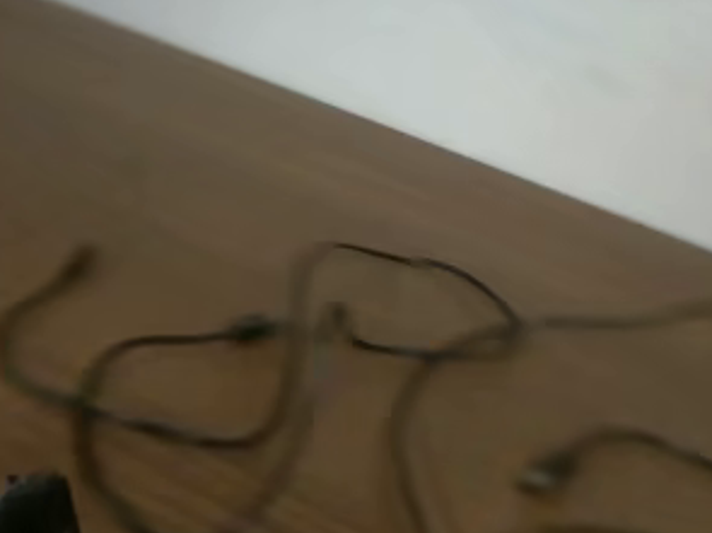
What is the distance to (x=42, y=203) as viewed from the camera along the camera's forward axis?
46.0 centimetres

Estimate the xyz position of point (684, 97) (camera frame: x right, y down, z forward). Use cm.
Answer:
(24.4, -12.5, 55.1)

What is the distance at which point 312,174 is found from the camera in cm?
56.1

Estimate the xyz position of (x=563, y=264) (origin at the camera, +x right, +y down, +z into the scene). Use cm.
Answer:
(14.3, -0.1, 52.4)

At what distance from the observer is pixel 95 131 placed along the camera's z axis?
546mm

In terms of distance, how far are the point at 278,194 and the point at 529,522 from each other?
0.922 ft

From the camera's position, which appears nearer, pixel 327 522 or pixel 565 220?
pixel 327 522

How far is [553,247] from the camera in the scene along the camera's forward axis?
0.541 meters

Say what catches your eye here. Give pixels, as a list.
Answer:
- blurred cables [481, 348]

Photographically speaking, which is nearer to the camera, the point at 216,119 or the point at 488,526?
the point at 488,526

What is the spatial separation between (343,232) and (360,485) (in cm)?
20.6

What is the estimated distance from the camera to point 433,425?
36.5 centimetres

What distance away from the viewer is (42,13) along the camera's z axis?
2.356 feet

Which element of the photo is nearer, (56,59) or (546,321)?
(546,321)

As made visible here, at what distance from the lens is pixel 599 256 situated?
541 mm

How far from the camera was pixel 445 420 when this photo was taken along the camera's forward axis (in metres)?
0.370

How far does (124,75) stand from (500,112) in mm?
298

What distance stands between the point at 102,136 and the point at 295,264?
18.1 centimetres
